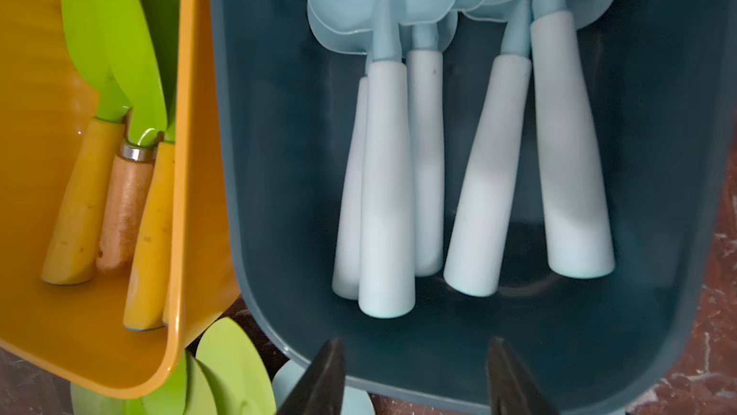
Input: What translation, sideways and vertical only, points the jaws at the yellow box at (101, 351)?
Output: 17.5 cm left, 7.6 cm down.
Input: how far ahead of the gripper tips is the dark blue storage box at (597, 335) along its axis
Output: About 2.4 cm.
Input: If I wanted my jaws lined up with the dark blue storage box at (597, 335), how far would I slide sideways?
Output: 7.1 cm right.
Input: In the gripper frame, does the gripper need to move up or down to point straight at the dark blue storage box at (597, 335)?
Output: Down.
